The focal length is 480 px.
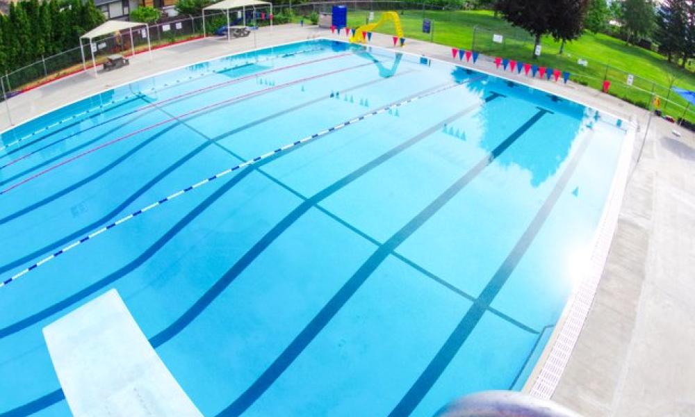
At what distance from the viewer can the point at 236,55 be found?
21.9 metres

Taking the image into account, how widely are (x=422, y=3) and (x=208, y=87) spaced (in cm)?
2159

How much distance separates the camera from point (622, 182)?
12.2 meters

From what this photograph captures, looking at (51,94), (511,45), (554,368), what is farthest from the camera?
(511,45)

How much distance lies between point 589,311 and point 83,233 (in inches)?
396

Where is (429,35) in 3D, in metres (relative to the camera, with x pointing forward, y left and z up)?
(26.12, -4.48, 9.44)

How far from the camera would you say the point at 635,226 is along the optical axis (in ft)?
34.1

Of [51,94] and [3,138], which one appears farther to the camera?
[51,94]

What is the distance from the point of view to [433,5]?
3422 centimetres

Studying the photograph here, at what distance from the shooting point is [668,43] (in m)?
27.1

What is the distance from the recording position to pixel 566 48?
82.8ft

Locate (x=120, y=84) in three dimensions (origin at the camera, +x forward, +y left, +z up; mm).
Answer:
(17969, 8494, 4644)

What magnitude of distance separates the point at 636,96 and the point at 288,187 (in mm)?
14688

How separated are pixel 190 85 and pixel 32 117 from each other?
533 centimetres

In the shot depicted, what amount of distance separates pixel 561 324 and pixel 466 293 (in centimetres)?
166

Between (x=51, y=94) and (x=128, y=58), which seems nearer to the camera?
(x=51, y=94)

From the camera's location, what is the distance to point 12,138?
1422 centimetres

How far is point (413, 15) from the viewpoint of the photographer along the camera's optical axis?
31594mm

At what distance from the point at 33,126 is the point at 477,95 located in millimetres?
15198

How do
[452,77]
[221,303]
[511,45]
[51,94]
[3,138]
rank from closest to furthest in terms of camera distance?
[221,303] → [3,138] → [51,94] → [452,77] → [511,45]

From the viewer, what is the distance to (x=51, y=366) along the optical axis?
741 centimetres

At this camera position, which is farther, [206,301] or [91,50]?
[91,50]

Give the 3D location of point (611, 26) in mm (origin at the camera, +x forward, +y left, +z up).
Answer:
(33469, -18438, 12720)
